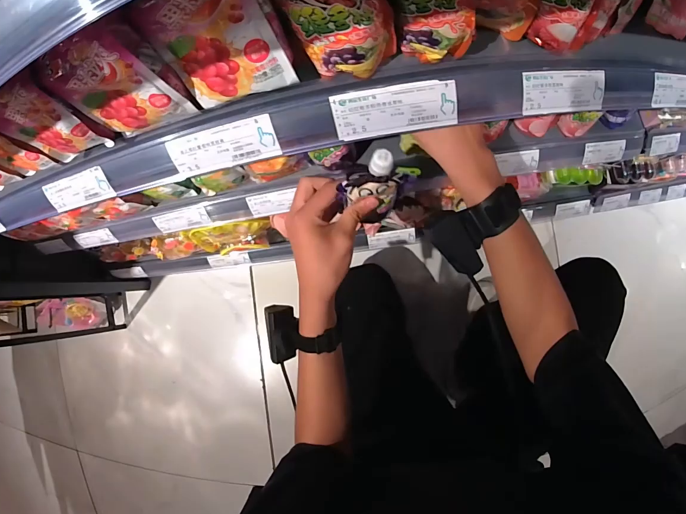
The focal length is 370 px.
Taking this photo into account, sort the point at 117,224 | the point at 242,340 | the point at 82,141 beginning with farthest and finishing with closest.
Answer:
the point at 242,340, the point at 117,224, the point at 82,141

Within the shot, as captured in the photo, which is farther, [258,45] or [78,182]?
[78,182]

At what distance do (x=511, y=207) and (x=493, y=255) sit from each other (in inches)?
2.30

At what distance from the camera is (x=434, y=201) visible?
0.64 m

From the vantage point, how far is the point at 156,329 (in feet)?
3.19

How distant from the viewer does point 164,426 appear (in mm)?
940

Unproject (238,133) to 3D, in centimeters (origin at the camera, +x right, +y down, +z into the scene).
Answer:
(-8.3, -10.1, 27.8)

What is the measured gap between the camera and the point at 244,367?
923mm

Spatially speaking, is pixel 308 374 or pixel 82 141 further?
pixel 308 374

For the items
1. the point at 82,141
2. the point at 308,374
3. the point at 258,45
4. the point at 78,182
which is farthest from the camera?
the point at 308,374

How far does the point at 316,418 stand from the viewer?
40.9 cm

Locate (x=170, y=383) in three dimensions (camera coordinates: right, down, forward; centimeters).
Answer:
(-49.7, 39.1, 95.6)

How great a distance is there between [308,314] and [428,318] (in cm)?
51.4

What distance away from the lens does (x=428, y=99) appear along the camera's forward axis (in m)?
0.26

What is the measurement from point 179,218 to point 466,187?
0.42 meters

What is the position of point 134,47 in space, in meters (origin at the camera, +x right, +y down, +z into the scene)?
(-0.126, -0.133, 0.174)

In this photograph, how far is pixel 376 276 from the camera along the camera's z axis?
2.373 feet

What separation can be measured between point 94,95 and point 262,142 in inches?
5.57

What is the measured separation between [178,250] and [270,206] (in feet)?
1.12

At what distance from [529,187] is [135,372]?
3.818ft

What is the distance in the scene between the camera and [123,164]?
294mm

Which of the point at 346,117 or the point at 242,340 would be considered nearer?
the point at 346,117

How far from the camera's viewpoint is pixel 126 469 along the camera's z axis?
95.4 centimetres
